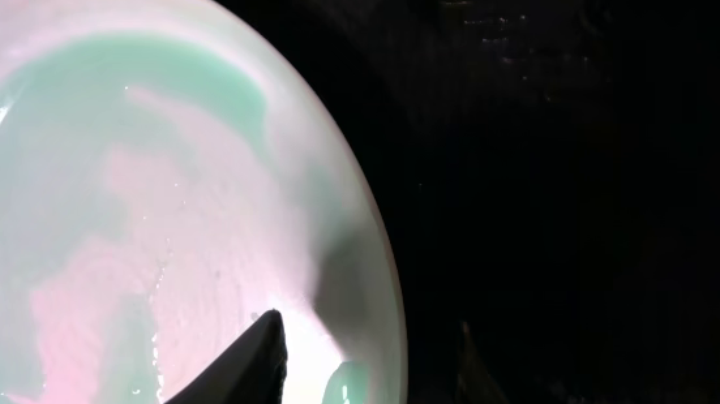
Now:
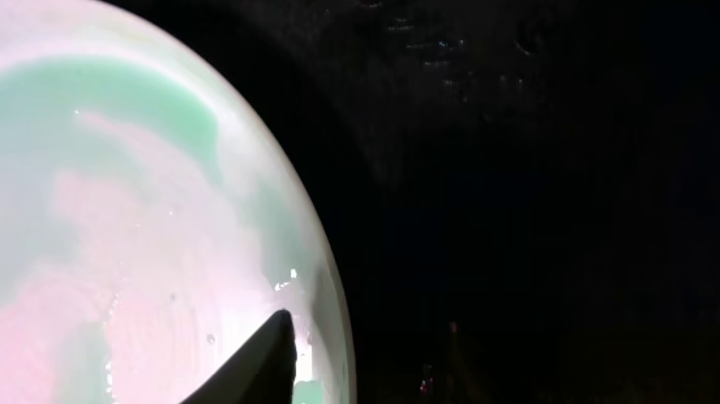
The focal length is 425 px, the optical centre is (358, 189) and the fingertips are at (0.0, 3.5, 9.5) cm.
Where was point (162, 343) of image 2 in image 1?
[207, 318]
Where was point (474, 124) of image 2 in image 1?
[533, 104]
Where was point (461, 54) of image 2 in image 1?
[522, 30]
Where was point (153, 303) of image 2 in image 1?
[198, 278]
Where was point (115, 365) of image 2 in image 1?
[161, 339]
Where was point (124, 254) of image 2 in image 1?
[171, 230]
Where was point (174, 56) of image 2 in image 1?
[225, 30]
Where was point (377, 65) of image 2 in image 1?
[432, 41]
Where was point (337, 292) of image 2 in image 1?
[390, 270]
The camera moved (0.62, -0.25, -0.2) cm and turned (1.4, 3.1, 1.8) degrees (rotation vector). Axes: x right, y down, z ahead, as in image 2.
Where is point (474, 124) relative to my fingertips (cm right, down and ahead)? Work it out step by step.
Same point in image 1: (533, 104)
Lens distortion: small
Without the rotation = (533, 104) rotated by (-1.4, -3.1, -1.8) degrees = (503, 111)
Parallax in x = 503 - 474 = 29 px
Pixels from centre = 503 - 358 = 145 px
Depth = (focal length · move right - pixels from centre · move ahead) / parallax = (425 · 0.62 - 145 · (-0.2)) / 29 = (263.5 - (-29)) / 29 = 292.5 / 29 = 10.1 cm
Right of the camera = (x - centre x) · depth / focal length = (474 - 358) · 10.1 / 425 = 2.8 cm
Down from the camera = (y - centre y) · depth / focal length = (124 - 189) · 10.1 / 425 = -1.5 cm
From the fingertips = (right, down, depth) - fingertips = (2.8, -1.5, 10.1) - (0.0, 3.5, 9.5) = (2.8, -5.0, 0.6) cm
Would the fingertips close on that exact spot? no
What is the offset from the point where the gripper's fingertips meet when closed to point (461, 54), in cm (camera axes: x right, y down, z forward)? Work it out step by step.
Same point in image 1: (522, 30)
Lens distortion: small
Without the rotation = (522, 30) rotated by (-1.4, -3.1, -1.8) degrees = (490, 40)
Parallax in x = 490 - 461 = 29 px
Pixels from centre = 490 - 358 = 132 px
Depth = (focal length · move right - pixels from centre · move ahead) / parallax = (425 · 0.62 - 132 · (-0.2)) / 29 = (263.5 - (-26.4)) / 29 = 289.9 / 29 = 10.0 cm
Right of the camera = (x - centre x) · depth / focal length = (461 - 358) · 10.0 / 425 = 2.4 cm
Down from the camera = (y - centre y) · depth / focal length = (54 - 189) · 10.0 / 425 = -3.2 cm
From the fingertips = (right, down, depth) - fingertips = (2.4, -3.2, 10.0) - (0.0, 3.5, 9.5) = (2.4, -6.7, 0.5) cm
Would the fingertips close on that exact spot? no
